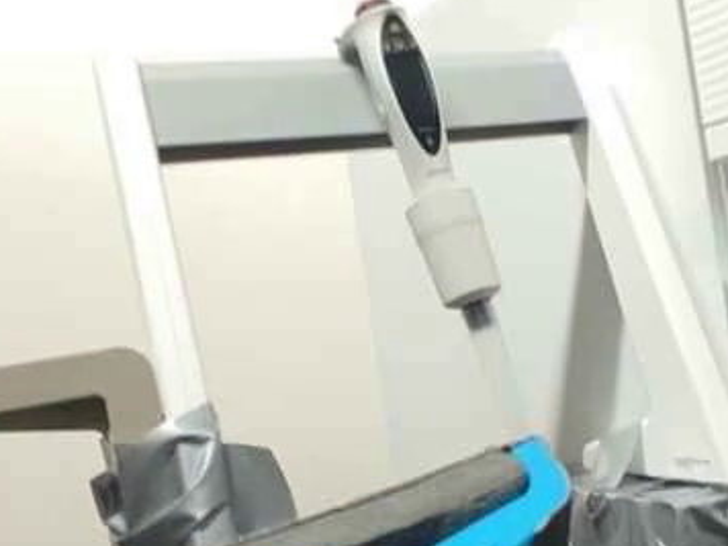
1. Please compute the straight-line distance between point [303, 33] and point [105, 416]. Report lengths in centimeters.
89.5
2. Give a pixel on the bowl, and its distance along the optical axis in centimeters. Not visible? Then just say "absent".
absent
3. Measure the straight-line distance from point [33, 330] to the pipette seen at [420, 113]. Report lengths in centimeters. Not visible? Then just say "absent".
74.3
